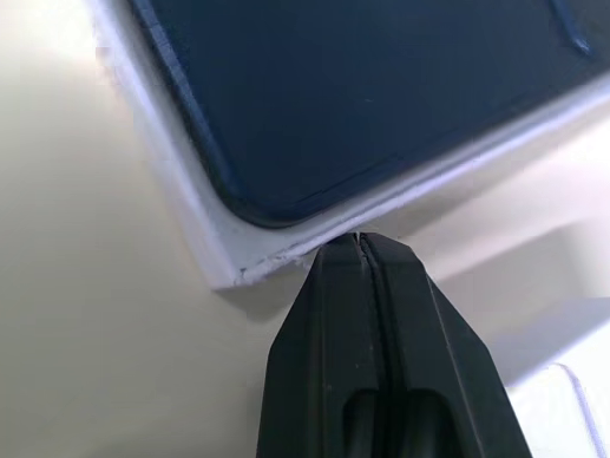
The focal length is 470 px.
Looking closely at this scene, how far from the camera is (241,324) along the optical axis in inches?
4.06

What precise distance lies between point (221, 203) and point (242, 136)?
0.01 meters

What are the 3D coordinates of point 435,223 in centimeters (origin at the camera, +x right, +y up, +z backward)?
(3.7, 0.2, -13.0)

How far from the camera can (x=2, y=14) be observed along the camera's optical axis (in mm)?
94

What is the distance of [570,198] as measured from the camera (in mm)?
159

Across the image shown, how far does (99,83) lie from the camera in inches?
3.84

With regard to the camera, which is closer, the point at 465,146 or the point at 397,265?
the point at 397,265

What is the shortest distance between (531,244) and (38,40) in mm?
144

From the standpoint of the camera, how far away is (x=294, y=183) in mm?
88

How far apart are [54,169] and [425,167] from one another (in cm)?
7.8

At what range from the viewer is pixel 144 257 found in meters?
0.10

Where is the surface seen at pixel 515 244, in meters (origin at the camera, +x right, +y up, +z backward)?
(0.066, -0.005, -0.143)

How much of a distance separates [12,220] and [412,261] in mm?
77

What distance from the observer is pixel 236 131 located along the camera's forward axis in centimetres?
8.7

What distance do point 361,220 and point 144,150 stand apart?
48mm

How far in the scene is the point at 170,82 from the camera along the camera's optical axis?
0.285 ft

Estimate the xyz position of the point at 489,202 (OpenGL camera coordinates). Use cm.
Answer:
(5.7, 0.8, -14.1)

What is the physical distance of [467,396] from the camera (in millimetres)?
58
